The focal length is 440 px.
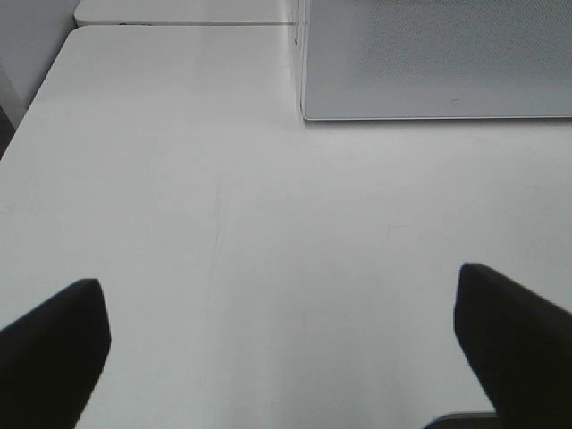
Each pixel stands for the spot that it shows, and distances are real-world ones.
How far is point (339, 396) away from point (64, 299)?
278 millimetres

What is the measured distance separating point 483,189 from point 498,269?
99 millimetres

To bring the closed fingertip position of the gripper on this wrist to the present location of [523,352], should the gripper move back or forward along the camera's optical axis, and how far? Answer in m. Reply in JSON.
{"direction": "back", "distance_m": 0.027}

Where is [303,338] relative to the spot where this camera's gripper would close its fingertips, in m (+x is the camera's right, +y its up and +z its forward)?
(0.016, -0.086, 0.241)

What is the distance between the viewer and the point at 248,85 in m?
0.59

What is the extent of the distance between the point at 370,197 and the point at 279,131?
0.14m

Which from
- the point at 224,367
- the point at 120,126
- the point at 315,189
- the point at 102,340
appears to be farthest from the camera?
the point at 120,126

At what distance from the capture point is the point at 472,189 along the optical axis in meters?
0.47

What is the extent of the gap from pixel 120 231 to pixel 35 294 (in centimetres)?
8.9

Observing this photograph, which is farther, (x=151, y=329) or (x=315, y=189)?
(x=315, y=189)

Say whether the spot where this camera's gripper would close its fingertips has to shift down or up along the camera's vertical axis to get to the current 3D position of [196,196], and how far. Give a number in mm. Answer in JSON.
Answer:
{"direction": "up", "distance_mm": 30}

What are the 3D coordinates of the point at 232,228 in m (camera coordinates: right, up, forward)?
(-0.051, -0.033, 0.436)

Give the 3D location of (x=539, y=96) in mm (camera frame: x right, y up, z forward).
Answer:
(292, 113, 510)

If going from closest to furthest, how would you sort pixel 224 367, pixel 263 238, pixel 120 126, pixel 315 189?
pixel 224 367 → pixel 263 238 → pixel 315 189 → pixel 120 126

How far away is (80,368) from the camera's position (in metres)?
0.11

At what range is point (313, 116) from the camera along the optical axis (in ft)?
1.71

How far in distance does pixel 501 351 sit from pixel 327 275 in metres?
0.30

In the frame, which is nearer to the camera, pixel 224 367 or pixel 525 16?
pixel 224 367

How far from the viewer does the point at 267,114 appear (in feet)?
1.81

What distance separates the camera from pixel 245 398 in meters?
0.33

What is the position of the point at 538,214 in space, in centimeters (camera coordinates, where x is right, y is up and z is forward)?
(25.6, -1.9, 44.8)

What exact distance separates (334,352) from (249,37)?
493 mm

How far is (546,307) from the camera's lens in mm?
94

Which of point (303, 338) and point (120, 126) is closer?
point (303, 338)

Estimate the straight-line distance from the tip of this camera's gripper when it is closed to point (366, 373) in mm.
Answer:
255

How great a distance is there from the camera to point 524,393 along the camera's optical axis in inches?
3.69

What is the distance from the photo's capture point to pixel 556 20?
1.446 feet
